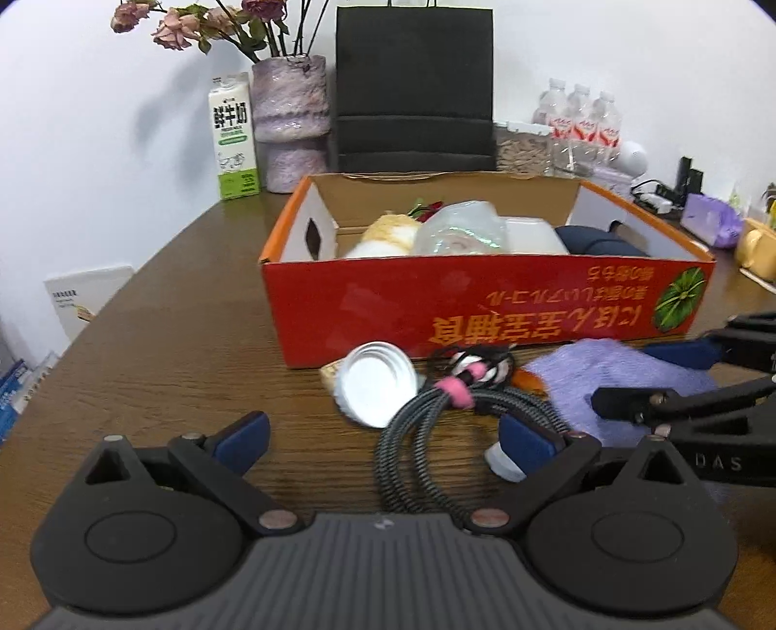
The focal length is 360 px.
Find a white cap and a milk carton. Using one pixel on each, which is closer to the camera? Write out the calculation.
White cap: at (376, 377), depth ≈ 18.1 cm
Milk carton: at (230, 97), depth ≈ 48.3 cm
Compare the depths: 18.1 < 48.3
Closer: white cap
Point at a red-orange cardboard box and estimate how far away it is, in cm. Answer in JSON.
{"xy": [332, 305], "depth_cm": 18.5}
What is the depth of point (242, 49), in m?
0.414
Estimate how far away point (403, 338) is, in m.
0.203
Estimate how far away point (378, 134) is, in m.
0.523
